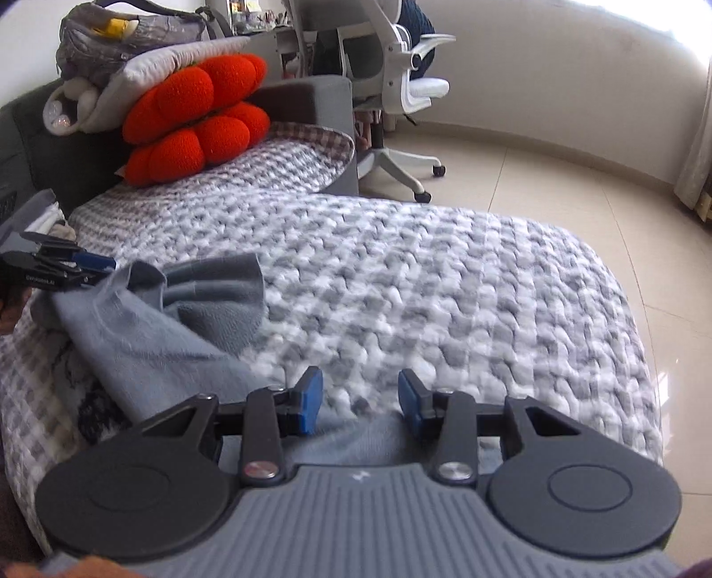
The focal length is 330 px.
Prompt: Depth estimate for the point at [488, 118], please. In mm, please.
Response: around 1720mm

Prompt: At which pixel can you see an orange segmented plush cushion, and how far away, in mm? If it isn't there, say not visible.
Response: [196, 116], 552mm

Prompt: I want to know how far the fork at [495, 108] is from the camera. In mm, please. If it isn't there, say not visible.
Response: not visible

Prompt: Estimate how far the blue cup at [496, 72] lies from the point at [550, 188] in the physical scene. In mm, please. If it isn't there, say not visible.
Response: not visible

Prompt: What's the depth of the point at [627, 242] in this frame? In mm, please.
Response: around 975mm

